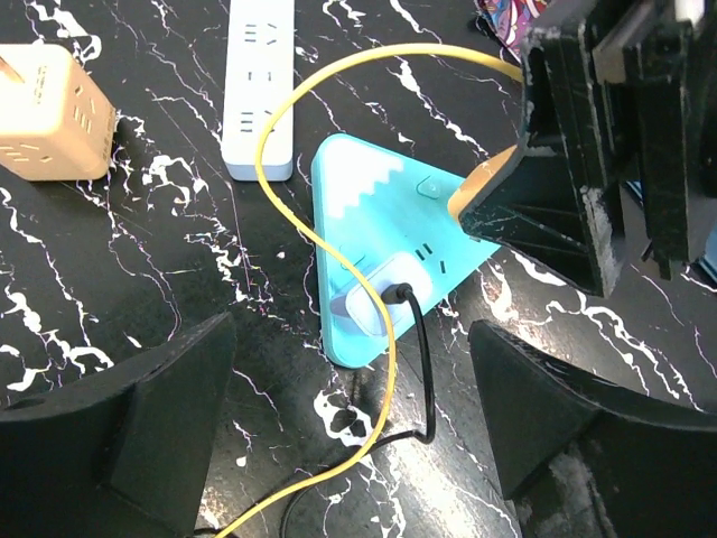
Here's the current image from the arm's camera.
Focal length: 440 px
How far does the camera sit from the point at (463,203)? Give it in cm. roughly 22.1 cm
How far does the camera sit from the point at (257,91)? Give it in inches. roughly 11.2 in
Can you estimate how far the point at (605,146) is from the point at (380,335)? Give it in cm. roughly 12.0 cm
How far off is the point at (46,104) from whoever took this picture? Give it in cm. roughly 23.1 cm
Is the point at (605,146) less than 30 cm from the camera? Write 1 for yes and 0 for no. 1
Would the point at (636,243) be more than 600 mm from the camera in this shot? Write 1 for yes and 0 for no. 0
